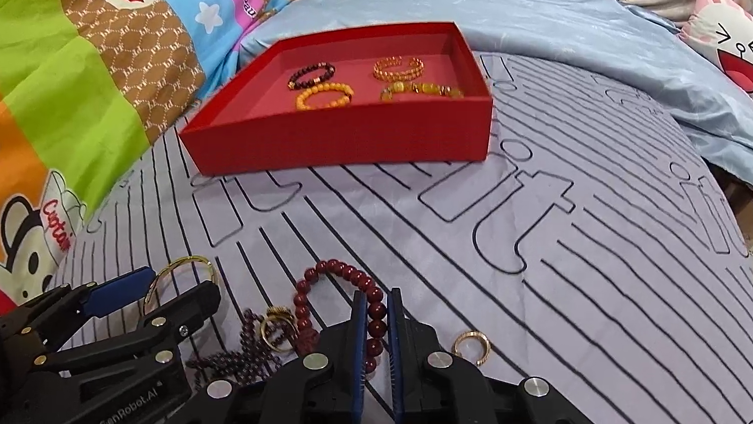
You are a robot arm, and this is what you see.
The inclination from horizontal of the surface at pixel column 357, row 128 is 87 degrees.
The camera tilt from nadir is 43 degrees.
